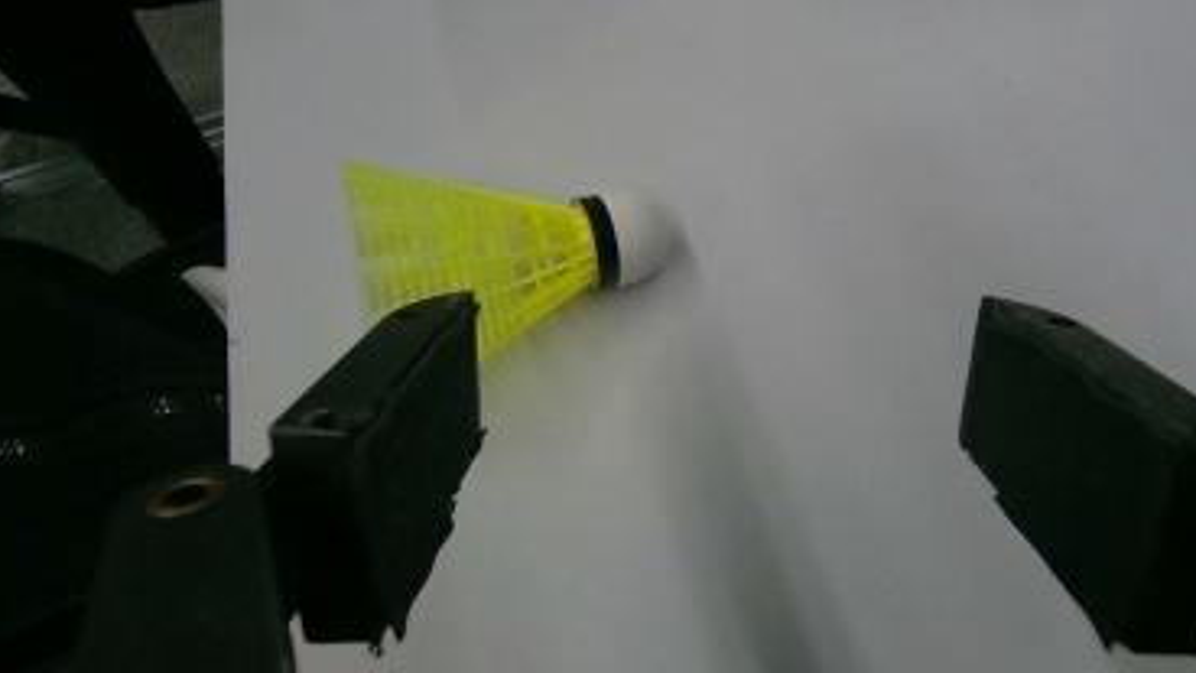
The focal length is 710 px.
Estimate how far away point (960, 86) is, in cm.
22.6
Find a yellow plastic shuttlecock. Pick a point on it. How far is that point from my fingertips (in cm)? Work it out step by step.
Where the fingertips would meet: pixel (708, 323), depth ≈ 11.2 cm
Yellow plastic shuttlecock: pixel (524, 251), depth ≈ 18.5 cm
Ahead = object depth − fingertip depth = 18.5 − 11.2 = 7.3 cm
Right of the fingertips ≈ -4.2 cm
Down from the fingertips ≈ -1.4 cm
Straight-line distance = √(ahead² + right² + down²) = √(7.3² + (-4.2)² + (-1.4)²) = 8.5 cm
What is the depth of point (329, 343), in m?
0.213
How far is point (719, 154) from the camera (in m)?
0.225
